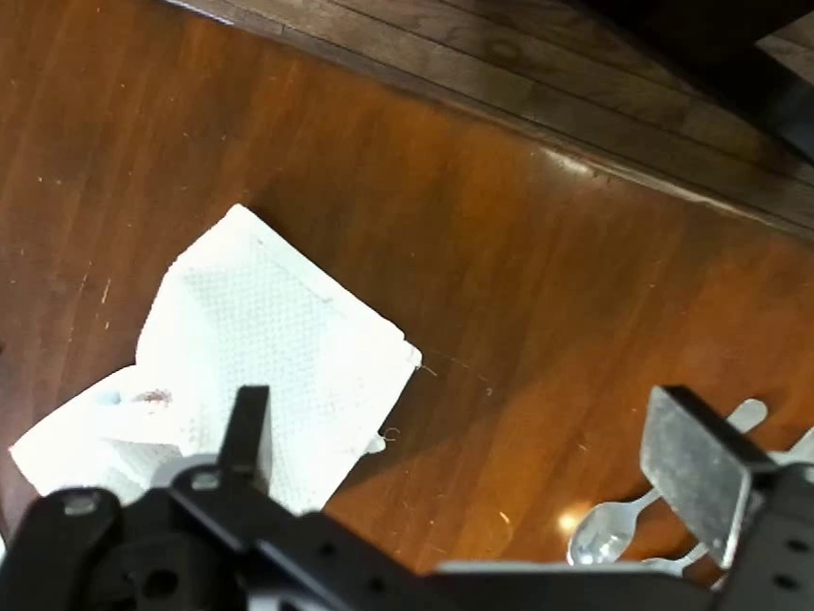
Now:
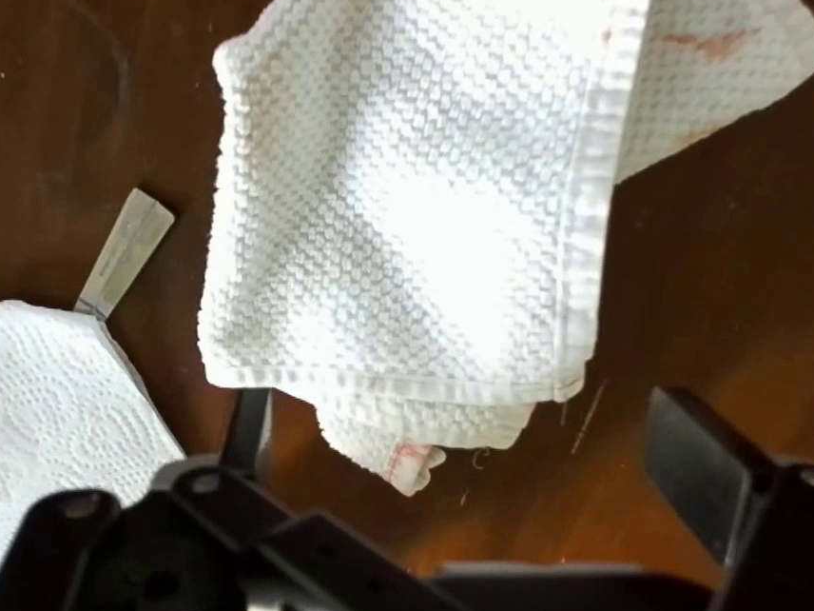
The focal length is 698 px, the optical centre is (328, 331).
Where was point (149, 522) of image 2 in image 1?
on the gripper
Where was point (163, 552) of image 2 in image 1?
on the gripper
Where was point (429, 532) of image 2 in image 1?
hidden
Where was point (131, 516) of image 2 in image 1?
on the gripper
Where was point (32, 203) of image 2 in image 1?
out of view
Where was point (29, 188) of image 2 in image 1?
out of view
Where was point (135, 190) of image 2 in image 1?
out of view
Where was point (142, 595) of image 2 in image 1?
on the gripper
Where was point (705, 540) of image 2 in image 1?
on the gripper
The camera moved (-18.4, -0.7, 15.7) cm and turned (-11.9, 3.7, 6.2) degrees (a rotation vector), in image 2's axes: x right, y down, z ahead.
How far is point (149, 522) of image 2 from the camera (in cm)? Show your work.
Match in image 1: it moves with the camera, so can't triangulate
Depth by eye ~ 11.3 cm
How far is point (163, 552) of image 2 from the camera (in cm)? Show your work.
Match in image 1: it moves with the camera, so can't triangulate
Depth by eye ~ 11.2 cm
